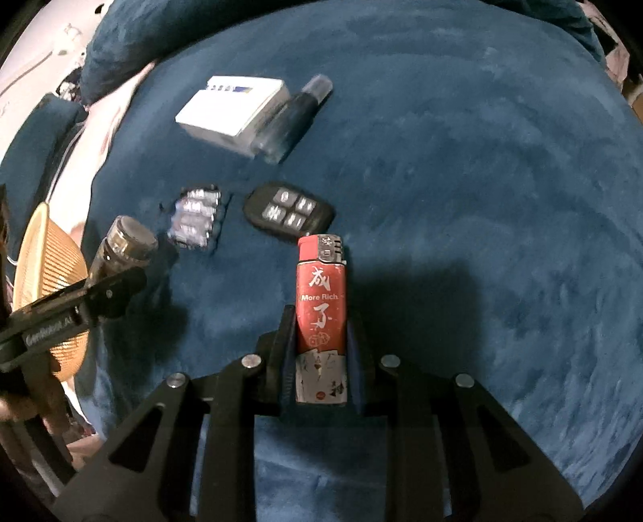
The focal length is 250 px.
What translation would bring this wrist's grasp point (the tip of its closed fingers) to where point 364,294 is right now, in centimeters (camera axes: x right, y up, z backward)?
(2.5, 1.5, -0.6)

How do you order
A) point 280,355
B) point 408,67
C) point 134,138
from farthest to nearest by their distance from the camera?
point 134,138 → point 408,67 → point 280,355

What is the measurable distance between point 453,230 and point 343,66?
0.647 ft

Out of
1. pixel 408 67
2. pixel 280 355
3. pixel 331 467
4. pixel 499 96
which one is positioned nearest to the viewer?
pixel 280 355

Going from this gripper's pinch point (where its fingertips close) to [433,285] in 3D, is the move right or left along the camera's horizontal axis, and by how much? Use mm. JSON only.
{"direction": "right", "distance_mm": 62}

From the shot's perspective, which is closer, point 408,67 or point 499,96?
point 499,96

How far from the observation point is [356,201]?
152 mm

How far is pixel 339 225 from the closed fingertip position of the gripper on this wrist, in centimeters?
6.1

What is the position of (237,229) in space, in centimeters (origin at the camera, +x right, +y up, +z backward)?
(-5.8, 1.9, -17.2)

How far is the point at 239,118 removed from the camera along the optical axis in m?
0.166

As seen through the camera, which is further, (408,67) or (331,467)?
(408,67)

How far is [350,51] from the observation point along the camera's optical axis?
0.202 metres

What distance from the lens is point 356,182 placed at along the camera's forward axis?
0.512 feet

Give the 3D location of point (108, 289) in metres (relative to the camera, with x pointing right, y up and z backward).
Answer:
(-0.137, -0.022, -0.118)

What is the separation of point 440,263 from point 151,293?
0.225 metres

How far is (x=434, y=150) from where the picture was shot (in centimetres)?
14.6

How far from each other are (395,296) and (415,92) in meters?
0.171

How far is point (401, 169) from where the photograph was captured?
14.9 cm

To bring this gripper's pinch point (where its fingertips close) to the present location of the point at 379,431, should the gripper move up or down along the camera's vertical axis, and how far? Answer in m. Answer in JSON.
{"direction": "down", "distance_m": 0.062}

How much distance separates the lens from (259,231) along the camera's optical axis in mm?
166

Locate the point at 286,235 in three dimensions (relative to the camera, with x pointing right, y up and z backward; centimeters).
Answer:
(-1.9, 1.2, -14.7)

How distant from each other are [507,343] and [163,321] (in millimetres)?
244

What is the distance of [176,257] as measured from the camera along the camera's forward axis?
0.600 feet

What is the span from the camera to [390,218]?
14.3 cm

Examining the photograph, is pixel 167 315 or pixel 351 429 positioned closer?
pixel 351 429

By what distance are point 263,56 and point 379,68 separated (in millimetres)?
168

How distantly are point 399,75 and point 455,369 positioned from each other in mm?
239
